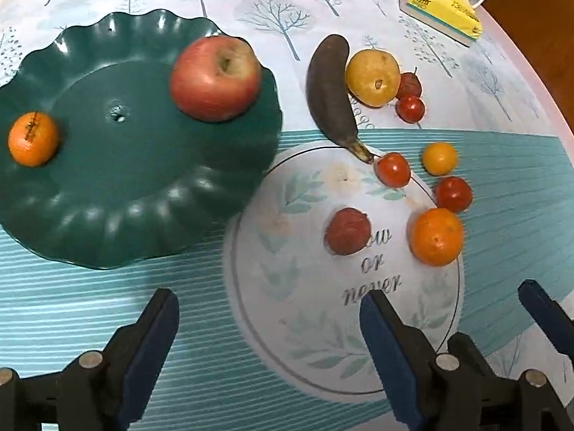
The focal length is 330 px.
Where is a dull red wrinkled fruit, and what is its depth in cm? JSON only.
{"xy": [348, 230], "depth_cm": 21.4}
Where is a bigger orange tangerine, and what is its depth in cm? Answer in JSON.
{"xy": [436, 236], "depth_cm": 22.0}
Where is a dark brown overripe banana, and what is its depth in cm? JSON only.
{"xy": [329, 90], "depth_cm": 25.6}
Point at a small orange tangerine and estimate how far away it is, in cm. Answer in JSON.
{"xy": [33, 138], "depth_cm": 18.1}
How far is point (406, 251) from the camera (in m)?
0.245
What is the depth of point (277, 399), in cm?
18.5
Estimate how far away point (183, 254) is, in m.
0.209
